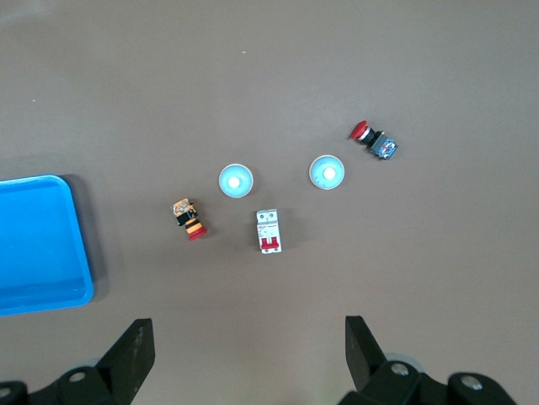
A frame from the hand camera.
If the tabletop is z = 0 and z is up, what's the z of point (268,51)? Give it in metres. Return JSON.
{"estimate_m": 0.000}
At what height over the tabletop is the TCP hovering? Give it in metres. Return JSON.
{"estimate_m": 0.469}
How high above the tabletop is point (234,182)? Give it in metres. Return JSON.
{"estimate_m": 0.038}
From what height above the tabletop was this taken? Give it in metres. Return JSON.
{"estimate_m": 0.620}
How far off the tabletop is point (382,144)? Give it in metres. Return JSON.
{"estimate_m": 0.029}
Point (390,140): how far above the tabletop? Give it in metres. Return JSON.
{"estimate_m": 0.028}
